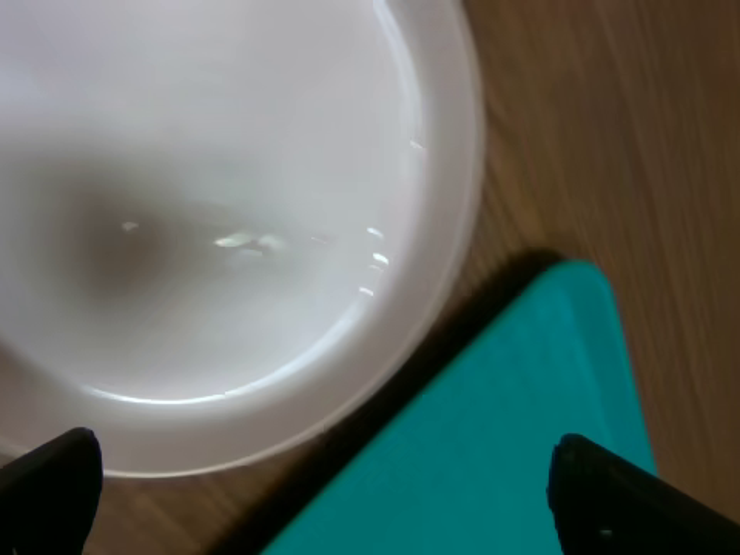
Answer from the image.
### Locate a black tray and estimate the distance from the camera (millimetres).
No black tray in view

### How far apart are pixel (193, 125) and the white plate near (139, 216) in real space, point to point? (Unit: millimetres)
34

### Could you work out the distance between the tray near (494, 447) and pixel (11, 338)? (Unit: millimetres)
240

